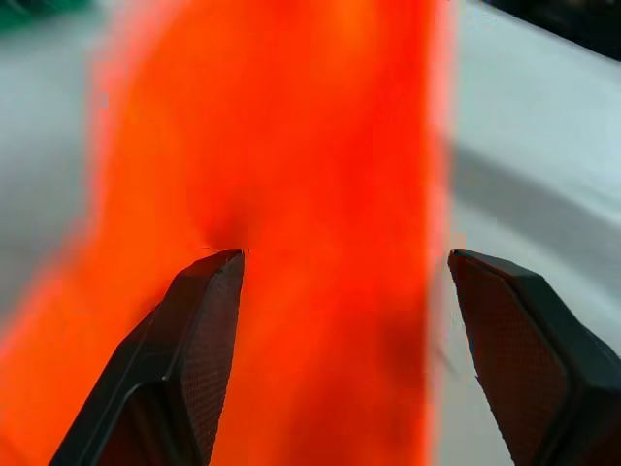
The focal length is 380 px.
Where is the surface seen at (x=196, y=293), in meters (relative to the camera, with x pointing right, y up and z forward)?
(-0.021, -0.011, 0.072)

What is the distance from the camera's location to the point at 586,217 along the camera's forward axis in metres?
0.253

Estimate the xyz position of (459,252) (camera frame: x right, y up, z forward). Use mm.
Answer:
(39, -5, 99)

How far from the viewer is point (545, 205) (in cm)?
25.0

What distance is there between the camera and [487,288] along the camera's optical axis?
0.081m

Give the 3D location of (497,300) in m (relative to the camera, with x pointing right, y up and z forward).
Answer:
(0.038, -0.013, 0.077)

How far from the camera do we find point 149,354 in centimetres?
6.2

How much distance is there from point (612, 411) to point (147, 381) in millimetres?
69

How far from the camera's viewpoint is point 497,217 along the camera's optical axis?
22.5cm

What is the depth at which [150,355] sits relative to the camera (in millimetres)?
61

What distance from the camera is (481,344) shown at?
8.3 cm

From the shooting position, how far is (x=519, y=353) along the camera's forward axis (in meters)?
0.068

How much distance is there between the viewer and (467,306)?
9.2 centimetres
